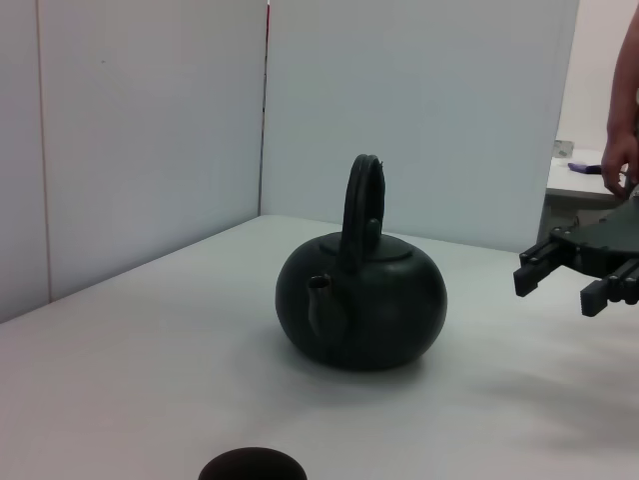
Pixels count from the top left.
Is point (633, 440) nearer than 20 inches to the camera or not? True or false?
True.
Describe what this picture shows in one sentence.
A dark, rounded teapot with an arched handle sits on a white table enclosed by pale panels, with a black robotic gripper at the right and part of a person's arm behind it.
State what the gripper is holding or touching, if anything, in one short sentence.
The gripper's visible fingers are open and not holding anything.
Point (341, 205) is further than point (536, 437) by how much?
Roughly 19.9 inches farther from the camera.
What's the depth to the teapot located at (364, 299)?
It's 16.6 inches away.
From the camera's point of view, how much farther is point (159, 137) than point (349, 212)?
I'd say 9.9 inches.
